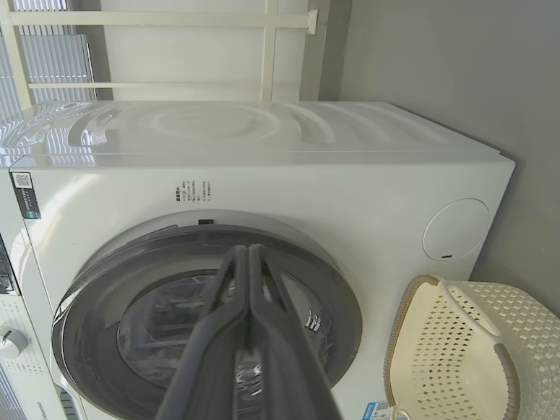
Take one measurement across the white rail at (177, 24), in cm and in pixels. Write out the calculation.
Physical size ≈ 81.7 cm
Endpoints: (1, 24), (315, 24)
Apparent size = 315 − 1 = 314 px
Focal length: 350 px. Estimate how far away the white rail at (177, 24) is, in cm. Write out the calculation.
Depth = focal length × physical size ÷ apparent size = 350 × 81.7 ÷ 314 = 91.1 cm
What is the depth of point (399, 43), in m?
0.713
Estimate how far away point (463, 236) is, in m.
0.484
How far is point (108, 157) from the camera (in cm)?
43.8
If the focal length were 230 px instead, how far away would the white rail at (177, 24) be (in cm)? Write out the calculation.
Depth = focal length × physical size ÷ apparent size = 230 × 81.7 ÷ 314 = 59.8 cm
